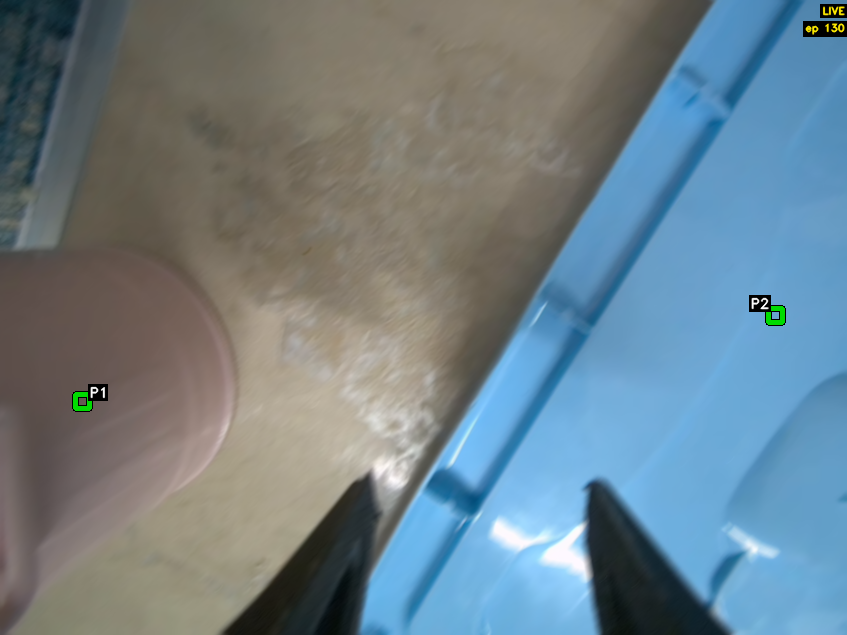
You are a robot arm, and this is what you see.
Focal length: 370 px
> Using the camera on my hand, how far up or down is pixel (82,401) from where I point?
Pixel (82,401) is 0.027 m up.
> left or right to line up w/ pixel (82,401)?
Left, no doubt.
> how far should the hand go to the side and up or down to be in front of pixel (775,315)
Just 0.100 m right and 0.026 m up.
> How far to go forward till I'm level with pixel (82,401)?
Still 0.007 m.
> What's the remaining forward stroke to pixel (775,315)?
Something like 0.044 m.
